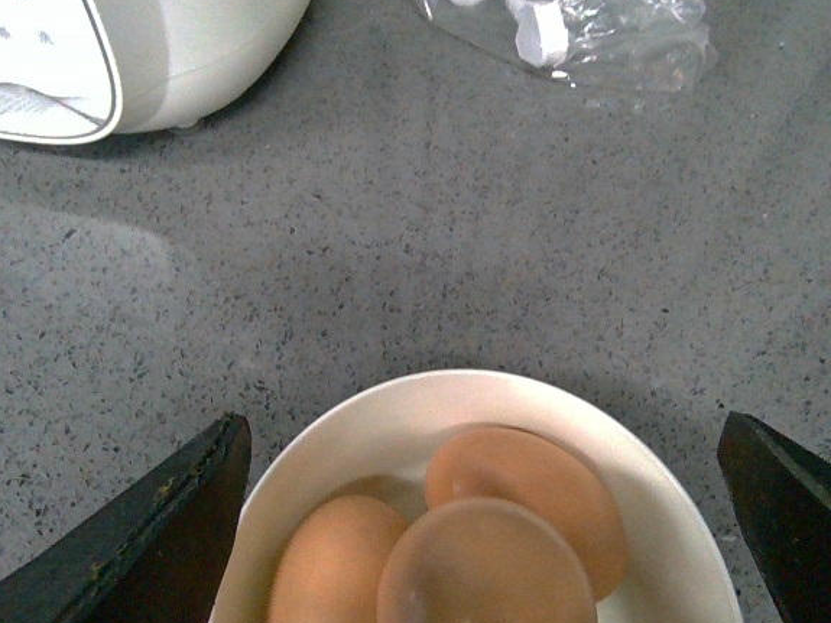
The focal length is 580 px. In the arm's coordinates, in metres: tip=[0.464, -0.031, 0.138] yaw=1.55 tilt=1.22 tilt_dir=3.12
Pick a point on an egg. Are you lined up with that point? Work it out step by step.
Egg: pixel (510, 464)
Going straight down, the gripper lands at: (451, 573)
Error right in the picture ~ 0.013 m
Error up in the picture ~ 0.014 m
Picture right, in the arm's axes = (cos(yaw), sin(yaw)) = (cos(1.55), sin(1.55)) = (0.021, 1.000)
Picture up, in the arm's axes = (-sin(yaw), cos(yaw)) = (-1.000, 0.021)
Move = error right * picture right + error up * picture up = 0.013 * (0.021, 1.000) + 0.014 * (-1.000, 0.021) = (-0.014, 0.013) m
New position = tip + move = (0.464, -0.031) + (-0.014, 0.013) = (0.450, -0.018) m
Length of the move = sqrt((-0.014)**2 + 0.013**2) = 0.019 m
Lined up (within 0.02 m)? 0.019 < 0.02, so yes
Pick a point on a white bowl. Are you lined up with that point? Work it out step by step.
White bowl: pixel (373, 445)
Going straight down, the gripper lands at: (451, 573)
Error right in the picture ~ -0.022 m
Error up in the picture ~ 0.023 m
Picture right, in the arm's axes = (cos(yaw), sin(yaw)) = (cos(1.55), sin(1.55)) = (0.021, 1.000)
Picture up, in the arm's axes = (-sin(yaw), cos(yaw)) = (-1.000, 0.021)
Move = error right * picture right + error up * picture up = -0.022 * (0.021, 1.000) + 0.023 * (-1.000, 0.021) = (-0.023, -0.022) m
New position = tip + move = (0.464, -0.031) + (-0.023, -0.022) = (0.441, -0.053) m
Length of the move = sqrt((-0.023)**2 + (-0.022)**2) = 0.032 m
Lined up (within 0.02 m)? 0.032 >= 0.02, so no
